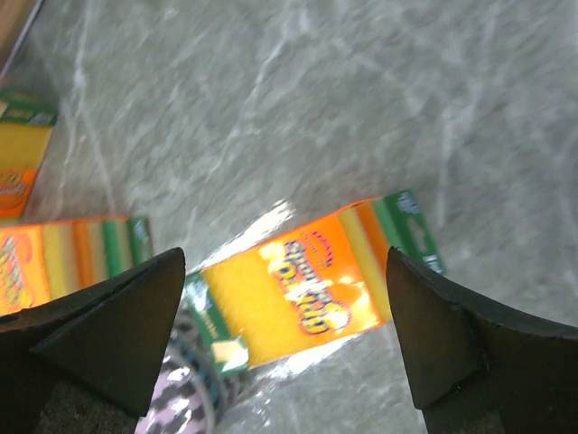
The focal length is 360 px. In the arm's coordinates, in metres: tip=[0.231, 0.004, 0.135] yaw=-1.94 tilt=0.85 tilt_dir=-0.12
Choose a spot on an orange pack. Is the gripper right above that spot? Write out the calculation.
Orange pack: at (312, 298)
Where the gripper would land: (317, 240)
Offset right in the picture ≈ -0.004 m
Offset up in the picture ≈ -0.035 m
Picture right, in the arm's axes = (cos(yaw), sin(yaw)) = (cos(-1.94), sin(-1.94)) = (-0.361, -0.933)
Picture up, in the arm's axes = (-sin(yaw), cos(yaw)) = (0.933, -0.361)
Move = offset right · picture right + offset up · picture up = -0.004 · (-0.361, -0.933) + (-0.035) · (0.933, -0.361) = (-0.031, 0.016) m
Target = tip + move = (0.231, 0.004) + (-0.031, 0.016) = (0.200, 0.020) m
Length of the move = √((-0.031)² + 0.016²) = 0.035 m
Lined up (within 0.02 m)? 0.035 ≥ 0.02, so no
